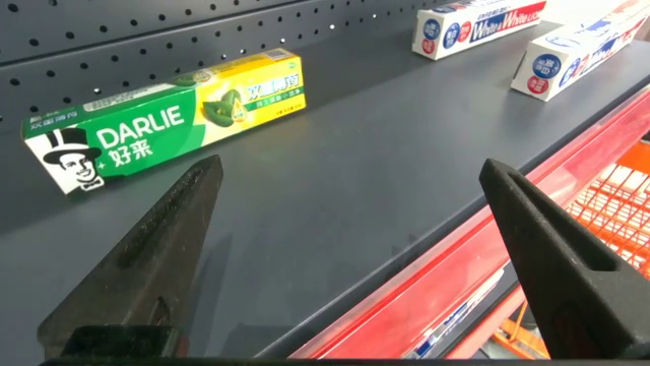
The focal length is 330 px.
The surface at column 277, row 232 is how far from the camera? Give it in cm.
That's 18.7 cm.
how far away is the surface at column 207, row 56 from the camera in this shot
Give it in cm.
Roughly 33.0 cm.
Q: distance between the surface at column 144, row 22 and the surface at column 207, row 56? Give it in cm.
Close to 6.1 cm.
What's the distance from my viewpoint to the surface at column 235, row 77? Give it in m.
That's 0.237 m.
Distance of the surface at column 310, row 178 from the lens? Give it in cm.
Depth: 22.2 cm.
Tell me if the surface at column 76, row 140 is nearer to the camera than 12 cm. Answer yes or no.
no
